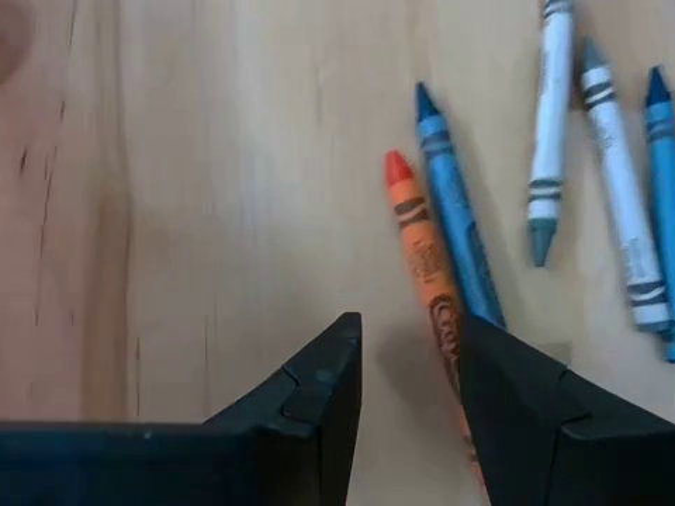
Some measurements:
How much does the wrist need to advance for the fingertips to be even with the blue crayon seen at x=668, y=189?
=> ~3.6 centimeters
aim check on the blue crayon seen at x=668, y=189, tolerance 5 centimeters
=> no
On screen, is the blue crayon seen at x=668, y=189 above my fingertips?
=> yes
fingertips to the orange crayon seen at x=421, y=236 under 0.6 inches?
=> no
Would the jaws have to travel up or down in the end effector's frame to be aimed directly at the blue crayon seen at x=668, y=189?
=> up
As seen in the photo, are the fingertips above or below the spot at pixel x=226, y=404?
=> above
